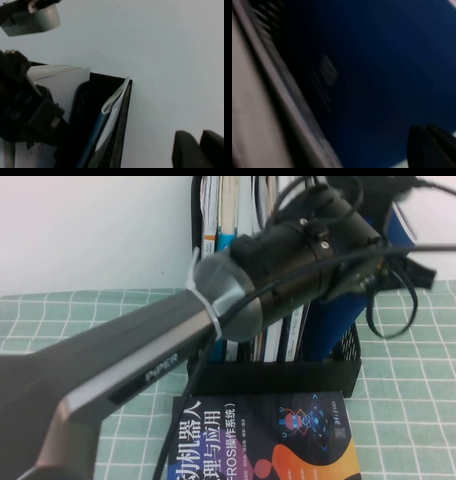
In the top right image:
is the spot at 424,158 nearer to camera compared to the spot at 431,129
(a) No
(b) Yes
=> (b) Yes
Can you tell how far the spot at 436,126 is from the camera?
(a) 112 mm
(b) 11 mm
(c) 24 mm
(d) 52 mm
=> (a) 112 mm
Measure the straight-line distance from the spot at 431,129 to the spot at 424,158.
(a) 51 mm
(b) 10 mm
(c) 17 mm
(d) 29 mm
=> (d) 29 mm
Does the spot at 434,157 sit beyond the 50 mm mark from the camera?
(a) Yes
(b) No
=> (a) Yes
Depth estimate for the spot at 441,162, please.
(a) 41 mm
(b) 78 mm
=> (b) 78 mm
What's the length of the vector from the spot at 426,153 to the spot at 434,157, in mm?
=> 5 mm
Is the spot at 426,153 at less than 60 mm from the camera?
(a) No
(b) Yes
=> (a) No
